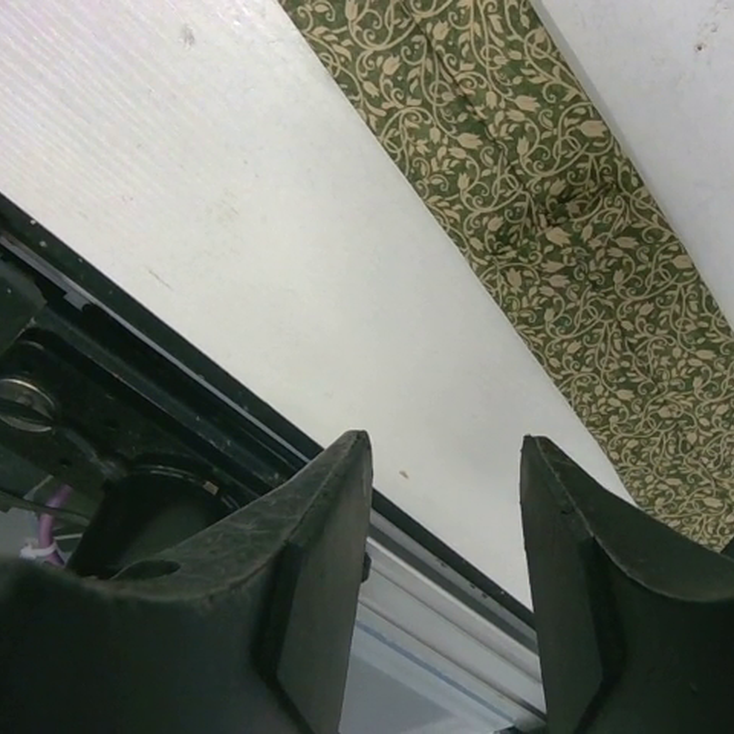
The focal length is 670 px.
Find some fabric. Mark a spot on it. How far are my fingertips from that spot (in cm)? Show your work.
Where the fingertips would meet: pixel (443, 447), depth ≈ 14.9 cm
Fabric: pixel (450, 72), depth ≈ 19.7 cm
Forward = object depth - fingertip depth = 19.7 - 14.9 = 4.8 cm
Right of the fingertips ≈ 0.1 cm
Down from the fingertips ≈ -10.6 cm
Distance = √(forward² + right² + down²) = √(4.8² + 0.1² + (-10.6)²) = 11.6 cm
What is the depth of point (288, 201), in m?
0.226
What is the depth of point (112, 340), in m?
0.276
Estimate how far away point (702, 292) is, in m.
0.237
